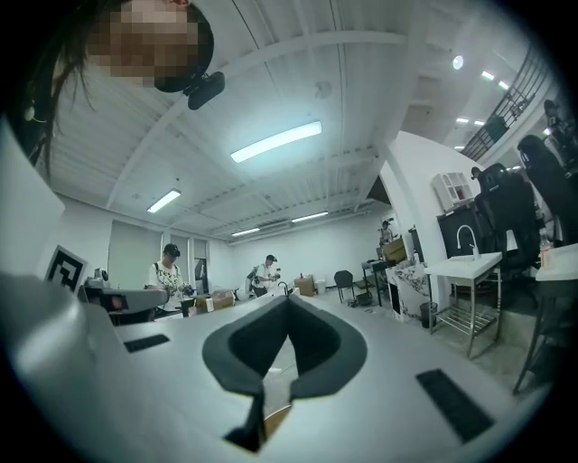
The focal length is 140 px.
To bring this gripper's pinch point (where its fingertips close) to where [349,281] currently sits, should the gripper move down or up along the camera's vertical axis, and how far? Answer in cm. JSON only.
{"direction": "down", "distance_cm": 111.4}

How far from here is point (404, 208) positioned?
81.33 inches

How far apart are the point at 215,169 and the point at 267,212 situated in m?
2.28

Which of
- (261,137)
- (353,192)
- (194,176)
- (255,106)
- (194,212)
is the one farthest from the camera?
(353,192)

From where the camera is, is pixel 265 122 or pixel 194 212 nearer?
pixel 265 122

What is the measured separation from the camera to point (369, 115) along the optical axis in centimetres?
139.2

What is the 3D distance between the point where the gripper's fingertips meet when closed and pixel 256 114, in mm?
1885

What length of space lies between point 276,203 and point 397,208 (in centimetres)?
283.7

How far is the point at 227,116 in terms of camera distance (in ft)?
4.02

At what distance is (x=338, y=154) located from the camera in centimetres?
217.1

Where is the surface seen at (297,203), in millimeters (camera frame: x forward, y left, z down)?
(3892, -278, -751)

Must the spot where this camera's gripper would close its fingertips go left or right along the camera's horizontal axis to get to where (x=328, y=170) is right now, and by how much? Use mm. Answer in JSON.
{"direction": "right", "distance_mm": 729}

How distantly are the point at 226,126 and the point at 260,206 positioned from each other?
242.7 centimetres

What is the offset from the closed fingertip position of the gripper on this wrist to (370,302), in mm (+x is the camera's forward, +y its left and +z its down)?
(2236, -1708, 1444)

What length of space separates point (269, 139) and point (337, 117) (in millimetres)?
1000

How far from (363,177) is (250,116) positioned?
2.73 metres

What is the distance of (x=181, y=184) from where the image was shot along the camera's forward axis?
83.45 inches

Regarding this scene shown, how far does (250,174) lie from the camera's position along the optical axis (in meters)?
2.38

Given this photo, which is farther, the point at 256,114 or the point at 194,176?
the point at 194,176

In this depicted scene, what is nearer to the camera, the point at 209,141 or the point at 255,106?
the point at 255,106

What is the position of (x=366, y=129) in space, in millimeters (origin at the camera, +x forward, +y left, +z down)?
(1653, -1215, -1554)

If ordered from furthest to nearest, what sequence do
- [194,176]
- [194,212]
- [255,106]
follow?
1. [194,212]
2. [194,176]
3. [255,106]

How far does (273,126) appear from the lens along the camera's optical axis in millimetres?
1500

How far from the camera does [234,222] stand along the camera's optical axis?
14.453ft

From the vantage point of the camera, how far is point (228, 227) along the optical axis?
14.838 feet

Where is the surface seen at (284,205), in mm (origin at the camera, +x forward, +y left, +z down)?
(3866, 89, -693)

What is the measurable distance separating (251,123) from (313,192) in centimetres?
228.6
